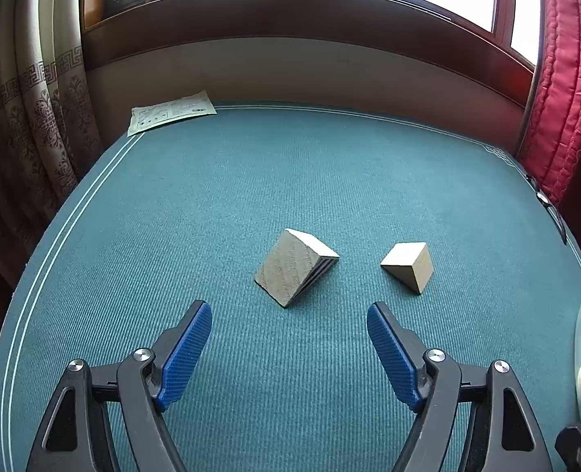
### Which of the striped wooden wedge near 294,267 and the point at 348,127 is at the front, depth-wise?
the striped wooden wedge near 294,267

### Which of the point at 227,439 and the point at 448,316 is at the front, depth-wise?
the point at 227,439

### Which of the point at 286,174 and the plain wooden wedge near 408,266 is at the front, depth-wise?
the plain wooden wedge near 408,266

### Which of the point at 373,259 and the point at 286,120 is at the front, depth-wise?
the point at 373,259

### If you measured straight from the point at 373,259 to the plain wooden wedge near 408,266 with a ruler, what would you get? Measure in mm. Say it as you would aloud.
thirty-one millimetres

